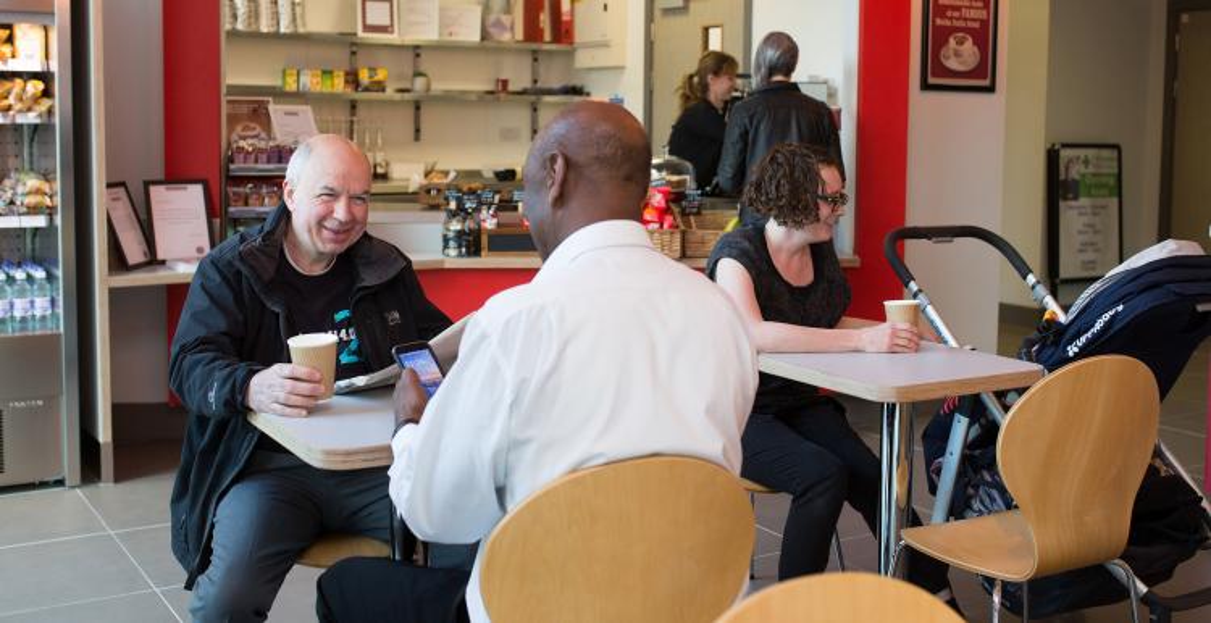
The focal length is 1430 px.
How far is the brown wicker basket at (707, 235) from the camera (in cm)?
593.4
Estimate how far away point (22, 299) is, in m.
5.090
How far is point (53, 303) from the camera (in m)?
5.156
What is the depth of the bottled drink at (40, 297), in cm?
513.7
